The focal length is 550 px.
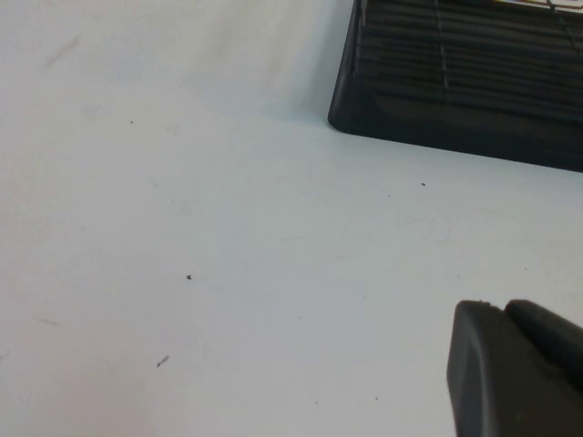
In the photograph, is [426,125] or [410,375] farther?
[426,125]

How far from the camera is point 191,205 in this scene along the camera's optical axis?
0.345 m

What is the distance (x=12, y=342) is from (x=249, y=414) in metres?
0.125

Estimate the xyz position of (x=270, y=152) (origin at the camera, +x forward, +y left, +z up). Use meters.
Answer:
(0.383, 0.016, 0.050)

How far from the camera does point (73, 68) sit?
17.85 inches

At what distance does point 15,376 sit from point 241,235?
13.5 centimetres

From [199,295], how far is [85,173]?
0.435 ft

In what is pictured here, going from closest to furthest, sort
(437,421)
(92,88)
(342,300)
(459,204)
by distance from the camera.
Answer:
1. (437,421)
2. (342,300)
3. (459,204)
4. (92,88)

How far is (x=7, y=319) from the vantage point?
0.933 ft

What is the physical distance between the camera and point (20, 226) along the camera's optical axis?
1.085ft

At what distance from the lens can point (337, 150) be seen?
38.5cm

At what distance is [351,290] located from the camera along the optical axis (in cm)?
29.8

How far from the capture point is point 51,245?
32.0 cm

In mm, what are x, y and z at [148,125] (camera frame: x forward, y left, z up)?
(403, 105, 72)

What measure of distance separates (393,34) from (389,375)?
0.306 metres

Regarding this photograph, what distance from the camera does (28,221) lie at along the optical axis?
334 mm

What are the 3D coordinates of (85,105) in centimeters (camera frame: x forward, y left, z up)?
(41.8, 15.6, 8.9)

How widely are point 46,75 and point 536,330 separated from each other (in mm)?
444

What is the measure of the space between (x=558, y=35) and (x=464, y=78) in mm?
123

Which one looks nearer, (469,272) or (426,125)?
(469,272)

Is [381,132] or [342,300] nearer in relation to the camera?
[342,300]

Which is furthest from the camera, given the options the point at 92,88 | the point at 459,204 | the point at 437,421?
the point at 92,88

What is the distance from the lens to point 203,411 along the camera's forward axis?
9.77 inches
